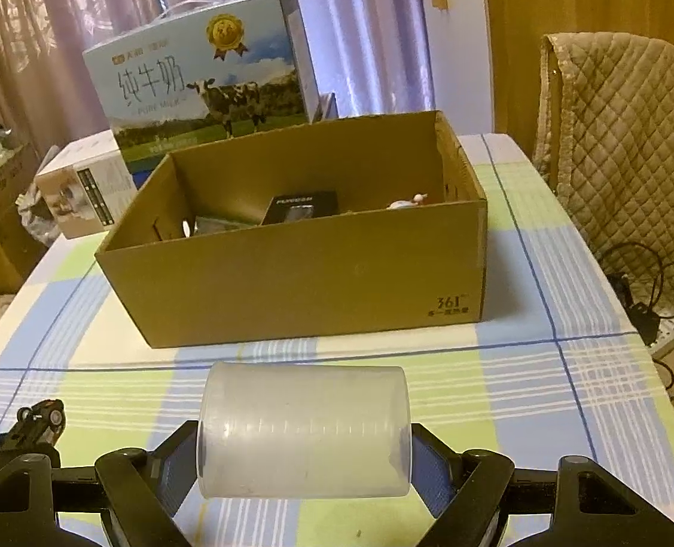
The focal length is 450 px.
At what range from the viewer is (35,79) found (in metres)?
1.41

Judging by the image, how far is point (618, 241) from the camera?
2.383 ft

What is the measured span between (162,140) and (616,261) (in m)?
0.81

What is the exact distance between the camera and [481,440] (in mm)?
307

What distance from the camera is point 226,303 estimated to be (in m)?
0.39

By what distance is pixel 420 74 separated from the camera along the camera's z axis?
140.9 centimetres

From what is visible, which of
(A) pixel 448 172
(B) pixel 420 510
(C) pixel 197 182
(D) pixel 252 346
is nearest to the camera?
(B) pixel 420 510

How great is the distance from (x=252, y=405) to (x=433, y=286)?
26.8 cm

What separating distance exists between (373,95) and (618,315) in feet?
4.18

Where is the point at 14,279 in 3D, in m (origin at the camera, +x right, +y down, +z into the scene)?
(-0.973, -0.009, 1.101)

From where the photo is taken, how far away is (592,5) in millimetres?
543

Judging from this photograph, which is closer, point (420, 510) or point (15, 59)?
point (420, 510)

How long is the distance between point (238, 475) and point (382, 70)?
1.49 metres

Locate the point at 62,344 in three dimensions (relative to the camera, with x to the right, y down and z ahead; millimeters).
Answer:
(-336, 80, 470)

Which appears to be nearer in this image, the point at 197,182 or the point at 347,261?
the point at 347,261

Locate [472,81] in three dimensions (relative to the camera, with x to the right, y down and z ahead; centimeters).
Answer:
(27.4, -38.9, 81.1)

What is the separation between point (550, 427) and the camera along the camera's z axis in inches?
11.91

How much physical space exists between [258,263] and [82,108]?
164.4 cm

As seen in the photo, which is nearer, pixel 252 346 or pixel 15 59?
pixel 252 346

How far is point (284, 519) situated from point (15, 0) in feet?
6.49

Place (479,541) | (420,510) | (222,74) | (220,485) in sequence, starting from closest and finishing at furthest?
(479,541), (220,485), (420,510), (222,74)

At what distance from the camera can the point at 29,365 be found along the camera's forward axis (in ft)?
1.48

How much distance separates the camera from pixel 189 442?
0.381 ft
